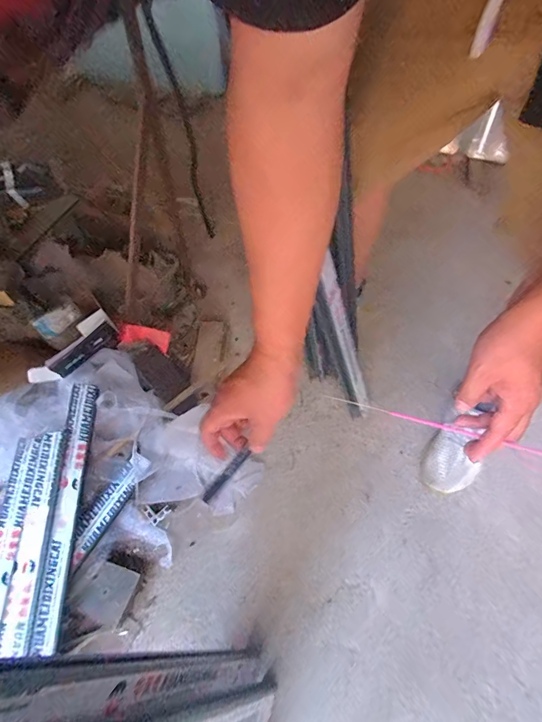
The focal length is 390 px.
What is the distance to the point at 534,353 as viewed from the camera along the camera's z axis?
0.421m

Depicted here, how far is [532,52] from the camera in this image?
0.426m

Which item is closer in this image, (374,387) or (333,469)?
(333,469)

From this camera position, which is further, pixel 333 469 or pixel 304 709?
pixel 333 469

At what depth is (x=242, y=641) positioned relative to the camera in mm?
720

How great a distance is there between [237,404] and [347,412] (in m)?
0.528

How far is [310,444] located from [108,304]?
675mm

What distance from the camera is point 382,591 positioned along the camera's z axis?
0.739 metres

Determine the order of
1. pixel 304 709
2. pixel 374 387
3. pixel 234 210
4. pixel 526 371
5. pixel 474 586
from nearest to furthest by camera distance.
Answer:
pixel 526 371 → pixel 304 709 → pixel 474 586 → pixel 374 387 → pixel 234 210

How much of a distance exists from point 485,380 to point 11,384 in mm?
1113

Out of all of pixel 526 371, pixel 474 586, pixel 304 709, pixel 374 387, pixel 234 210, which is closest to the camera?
pixel 526 371

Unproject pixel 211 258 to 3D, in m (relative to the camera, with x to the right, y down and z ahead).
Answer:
(-0.189, -0.328, 1.226)

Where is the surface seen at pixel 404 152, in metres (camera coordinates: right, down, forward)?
(0.200, -0.312, 0.576)

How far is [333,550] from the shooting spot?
791 mm

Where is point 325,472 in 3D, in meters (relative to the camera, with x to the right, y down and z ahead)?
(0.121, 0.249, 0.864)

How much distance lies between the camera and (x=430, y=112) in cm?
53.3

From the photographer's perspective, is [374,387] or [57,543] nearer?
[57,543]

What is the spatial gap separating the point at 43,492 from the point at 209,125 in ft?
3.424

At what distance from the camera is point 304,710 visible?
662 mm

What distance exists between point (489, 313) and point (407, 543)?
2.248 feet

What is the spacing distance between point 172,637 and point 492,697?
1.873 feet

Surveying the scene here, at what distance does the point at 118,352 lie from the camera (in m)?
0.904

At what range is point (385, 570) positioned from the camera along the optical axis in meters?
0.759
